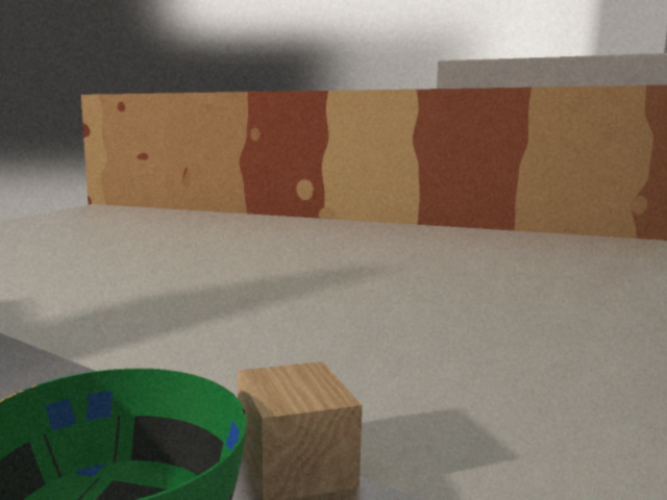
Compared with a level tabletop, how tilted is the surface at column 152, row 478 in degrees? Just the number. 0
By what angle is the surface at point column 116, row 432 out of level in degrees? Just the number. 74
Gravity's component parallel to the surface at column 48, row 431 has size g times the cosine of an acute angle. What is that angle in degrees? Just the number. 13
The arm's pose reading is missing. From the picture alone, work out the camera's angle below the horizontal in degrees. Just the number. 12
